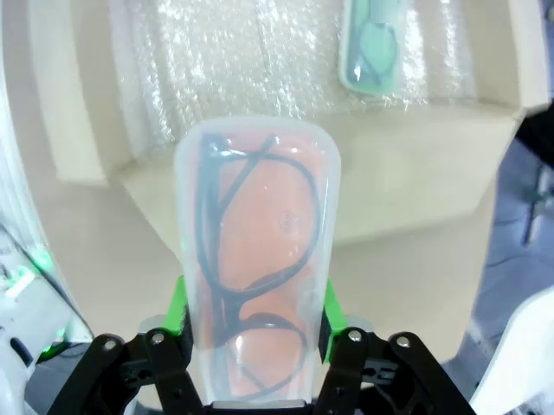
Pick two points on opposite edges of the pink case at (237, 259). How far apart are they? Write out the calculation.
Physical size ≈ 5.8 cm
Opposite edges: (183, 259), (329, 259)
Size in pixels = 329 - 183 = 146 px
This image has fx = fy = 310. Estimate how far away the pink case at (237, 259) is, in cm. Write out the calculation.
Distance = focal length × physical size / size in pixels = 310 × 5.8 / 146 = 12.3 cm
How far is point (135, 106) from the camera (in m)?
0.253
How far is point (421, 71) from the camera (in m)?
0.279
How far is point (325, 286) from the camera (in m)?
0.126
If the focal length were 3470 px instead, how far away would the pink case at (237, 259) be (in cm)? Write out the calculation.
Distance = focal length × physical size / size in pixels = 3470 × 5.8 / 146 = 137.8 cm
